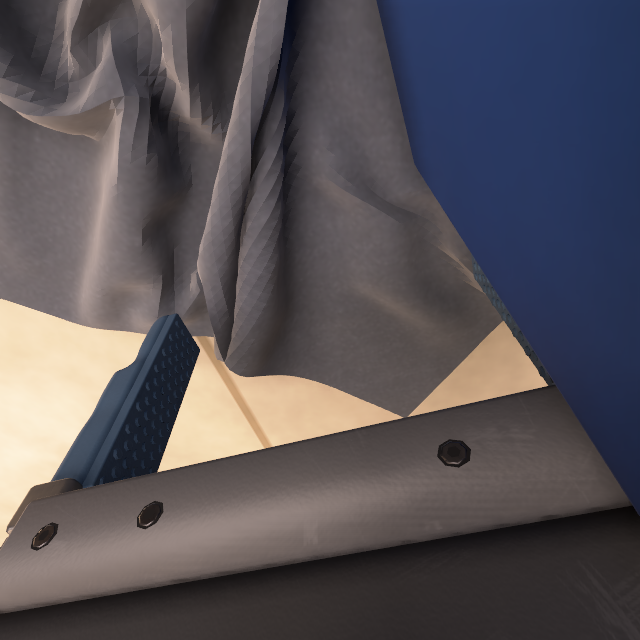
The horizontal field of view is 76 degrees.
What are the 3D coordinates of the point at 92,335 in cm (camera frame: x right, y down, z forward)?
(-11.0, 0.8, 19.7)

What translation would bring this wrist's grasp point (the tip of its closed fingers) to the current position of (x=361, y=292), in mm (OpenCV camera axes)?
(18, -3, 29)

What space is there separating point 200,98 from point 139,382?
91 millimetres

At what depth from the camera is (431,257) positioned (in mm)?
175

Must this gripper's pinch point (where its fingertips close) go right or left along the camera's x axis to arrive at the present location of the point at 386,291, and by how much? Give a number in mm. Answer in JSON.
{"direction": "right", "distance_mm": 28}

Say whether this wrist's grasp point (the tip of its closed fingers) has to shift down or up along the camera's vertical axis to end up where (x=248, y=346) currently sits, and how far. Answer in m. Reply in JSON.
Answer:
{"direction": "down", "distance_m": 0.021}

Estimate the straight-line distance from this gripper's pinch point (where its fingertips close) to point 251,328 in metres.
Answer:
0.033

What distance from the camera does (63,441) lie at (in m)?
0.241

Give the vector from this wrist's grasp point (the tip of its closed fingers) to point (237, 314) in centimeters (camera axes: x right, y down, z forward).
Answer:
(-3.4, 0.7, 0.9)

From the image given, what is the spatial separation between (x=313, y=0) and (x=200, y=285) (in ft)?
0.354

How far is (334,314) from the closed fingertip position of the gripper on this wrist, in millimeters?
38

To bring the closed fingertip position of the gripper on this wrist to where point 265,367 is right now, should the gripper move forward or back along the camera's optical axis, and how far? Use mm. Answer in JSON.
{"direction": "forward", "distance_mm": 32}

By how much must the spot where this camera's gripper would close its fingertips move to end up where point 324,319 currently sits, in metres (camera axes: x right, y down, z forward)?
(0.001, 0.009, 0.039)

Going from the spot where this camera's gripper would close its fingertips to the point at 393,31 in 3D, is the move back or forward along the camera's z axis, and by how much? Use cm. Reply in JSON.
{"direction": "back", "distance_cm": 4.8}

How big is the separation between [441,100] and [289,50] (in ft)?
0.251

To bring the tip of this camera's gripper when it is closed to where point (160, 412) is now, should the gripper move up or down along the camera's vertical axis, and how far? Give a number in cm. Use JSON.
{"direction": "down", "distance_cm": 3.9}

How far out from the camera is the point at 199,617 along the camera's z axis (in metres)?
0.052

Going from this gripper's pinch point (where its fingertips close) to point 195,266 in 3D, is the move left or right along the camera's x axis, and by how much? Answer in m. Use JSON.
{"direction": "left", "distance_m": 0.054}

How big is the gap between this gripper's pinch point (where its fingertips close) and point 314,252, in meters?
0.027

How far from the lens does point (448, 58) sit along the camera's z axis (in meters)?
0.062
